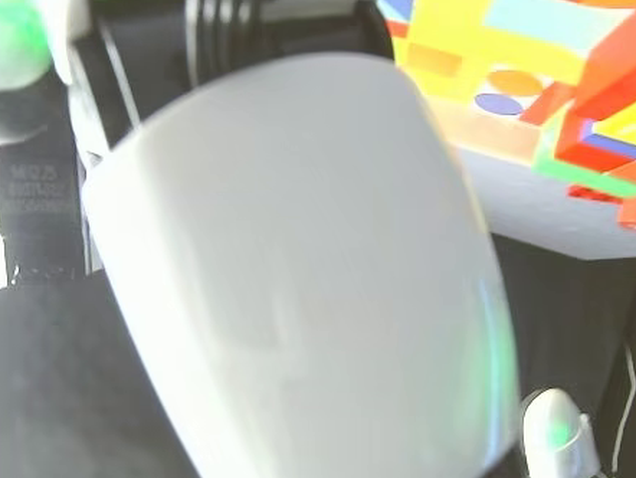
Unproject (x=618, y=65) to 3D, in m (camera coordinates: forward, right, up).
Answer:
(0.158, 0.105, 0.061)

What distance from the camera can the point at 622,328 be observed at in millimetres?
926

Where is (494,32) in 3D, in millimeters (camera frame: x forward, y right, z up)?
(198, 77, 90)

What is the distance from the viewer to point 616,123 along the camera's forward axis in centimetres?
18.4

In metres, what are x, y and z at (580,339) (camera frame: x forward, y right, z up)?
(0.904, 0.517, -0.197)

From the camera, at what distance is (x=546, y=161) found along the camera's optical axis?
251mm

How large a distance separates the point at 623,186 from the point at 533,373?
73.5 cm

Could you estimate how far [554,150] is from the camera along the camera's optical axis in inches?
9.44

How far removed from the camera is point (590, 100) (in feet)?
0.574

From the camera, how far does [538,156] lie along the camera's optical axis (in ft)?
0.859

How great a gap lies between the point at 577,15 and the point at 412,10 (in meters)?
0.066

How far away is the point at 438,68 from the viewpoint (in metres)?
0.244

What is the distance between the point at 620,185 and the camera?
0.815ft

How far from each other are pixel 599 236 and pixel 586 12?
0.427m

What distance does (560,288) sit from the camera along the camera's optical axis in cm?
89.9
